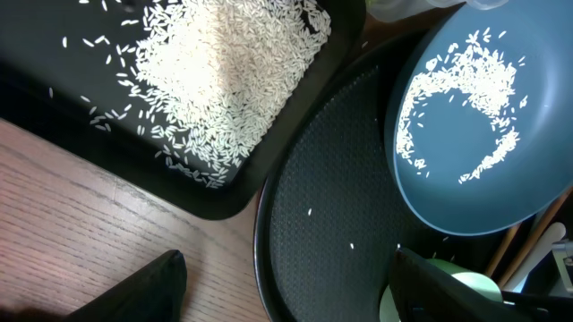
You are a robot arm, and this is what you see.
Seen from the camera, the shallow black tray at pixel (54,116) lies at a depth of 7.6 in.
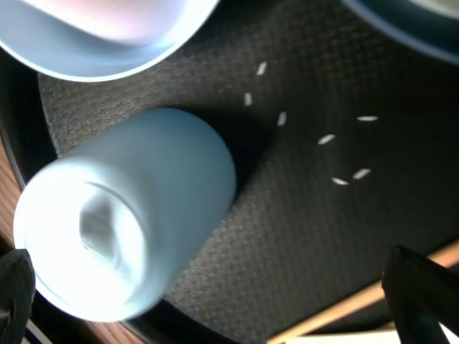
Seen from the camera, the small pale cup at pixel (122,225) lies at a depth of 4.3 in.
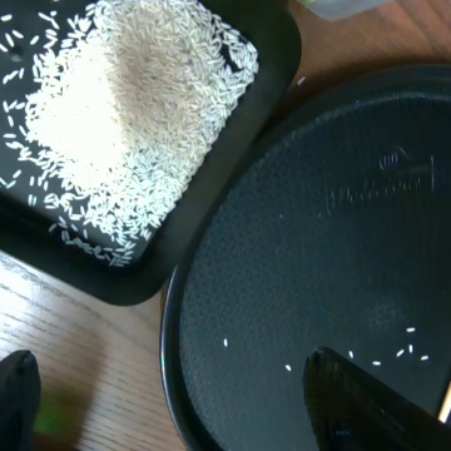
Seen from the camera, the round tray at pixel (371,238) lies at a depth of 11.7 in.
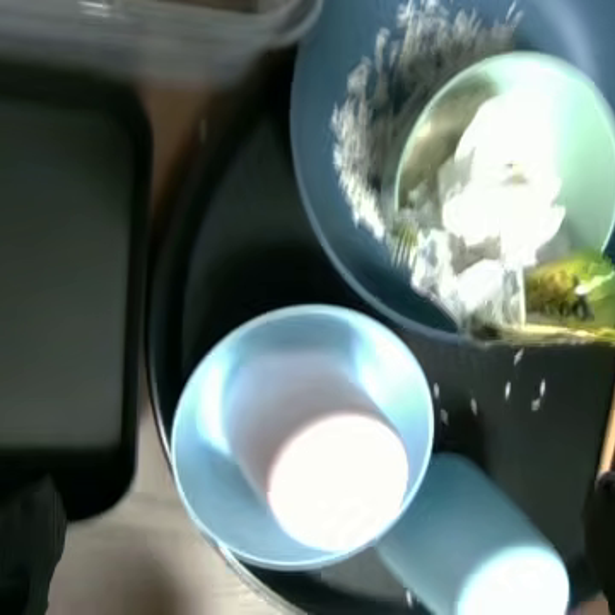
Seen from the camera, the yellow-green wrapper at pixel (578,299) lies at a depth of 10.0 in.
